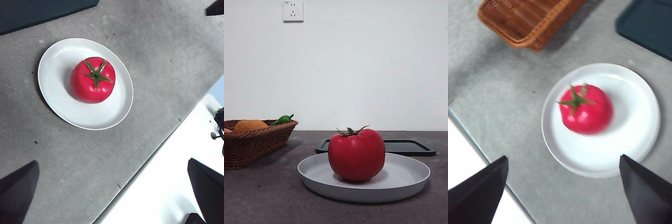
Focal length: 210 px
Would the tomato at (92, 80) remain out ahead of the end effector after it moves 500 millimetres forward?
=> No.
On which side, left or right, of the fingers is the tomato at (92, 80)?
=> left
